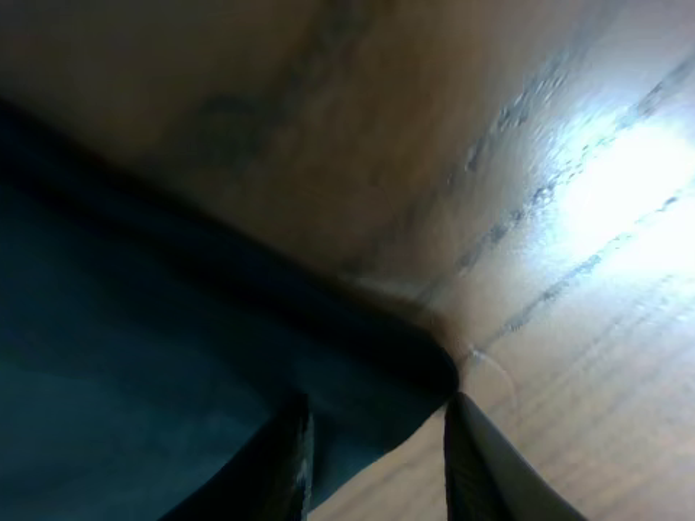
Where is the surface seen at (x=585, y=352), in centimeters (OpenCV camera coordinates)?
(4.2, 1.6, 7.9)

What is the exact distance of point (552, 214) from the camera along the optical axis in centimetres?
6.3

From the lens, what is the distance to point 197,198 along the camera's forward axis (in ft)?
0.223

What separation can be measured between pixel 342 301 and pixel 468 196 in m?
0.028

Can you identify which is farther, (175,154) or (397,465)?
(397,465)

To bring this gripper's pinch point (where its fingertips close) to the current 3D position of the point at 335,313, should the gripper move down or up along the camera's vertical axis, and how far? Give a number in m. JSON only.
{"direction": "up", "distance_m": 0.026}

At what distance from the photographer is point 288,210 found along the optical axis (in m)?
0.067

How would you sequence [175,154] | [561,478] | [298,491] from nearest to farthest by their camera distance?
[175,154] < [298,491] < [561,478]

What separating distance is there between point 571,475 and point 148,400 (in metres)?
0.094

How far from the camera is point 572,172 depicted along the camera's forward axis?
59mm

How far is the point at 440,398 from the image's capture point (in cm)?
9.1

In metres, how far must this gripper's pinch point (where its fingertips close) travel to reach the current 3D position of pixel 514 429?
0.028

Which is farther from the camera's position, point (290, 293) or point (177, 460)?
point (177, 460)

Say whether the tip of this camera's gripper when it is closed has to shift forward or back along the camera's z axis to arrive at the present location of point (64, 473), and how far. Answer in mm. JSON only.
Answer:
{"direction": "forward", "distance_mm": 19}

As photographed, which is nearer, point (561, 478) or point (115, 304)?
point (115, 304)

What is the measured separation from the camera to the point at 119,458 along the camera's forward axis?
0.353 ft

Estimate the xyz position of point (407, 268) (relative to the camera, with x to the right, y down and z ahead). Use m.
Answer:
(0.009, 0.001, 0.072)

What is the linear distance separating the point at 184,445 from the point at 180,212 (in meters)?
0.058

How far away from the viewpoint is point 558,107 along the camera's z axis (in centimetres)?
5.4

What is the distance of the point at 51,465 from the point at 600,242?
0.124m

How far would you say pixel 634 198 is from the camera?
6.0cm

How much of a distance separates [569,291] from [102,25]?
0.236 feet

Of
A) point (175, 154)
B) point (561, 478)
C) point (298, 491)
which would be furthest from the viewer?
point (561, 478)

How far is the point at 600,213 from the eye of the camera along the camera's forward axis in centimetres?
6.2

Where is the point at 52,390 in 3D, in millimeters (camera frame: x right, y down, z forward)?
(-57, 25, 95)

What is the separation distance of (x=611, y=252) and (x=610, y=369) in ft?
0.090

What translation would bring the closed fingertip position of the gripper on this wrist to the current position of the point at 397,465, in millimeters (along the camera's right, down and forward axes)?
(5, 14, 15)
